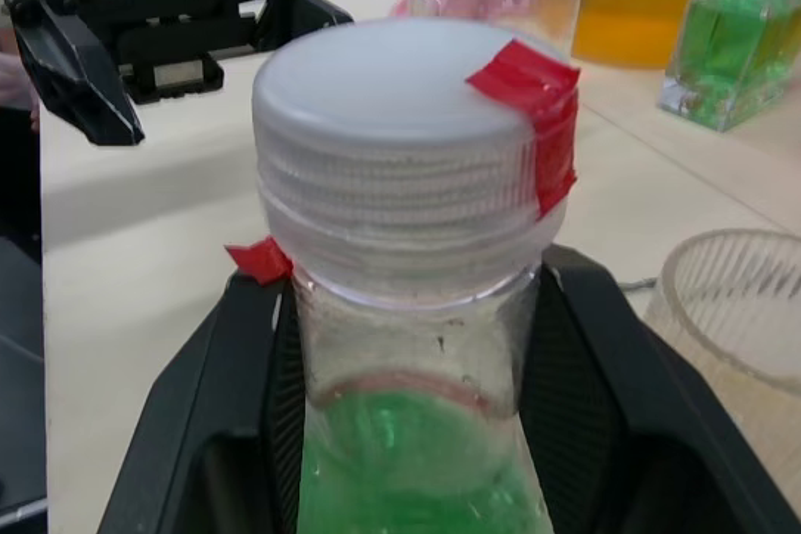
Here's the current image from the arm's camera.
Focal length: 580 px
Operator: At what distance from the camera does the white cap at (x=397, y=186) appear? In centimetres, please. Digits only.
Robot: 5.9
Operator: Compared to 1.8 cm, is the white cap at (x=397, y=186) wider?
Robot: yes
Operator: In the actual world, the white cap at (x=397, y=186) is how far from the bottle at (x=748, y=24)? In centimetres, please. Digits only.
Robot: 42.7
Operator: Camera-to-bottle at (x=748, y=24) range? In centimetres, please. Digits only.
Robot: 37.7
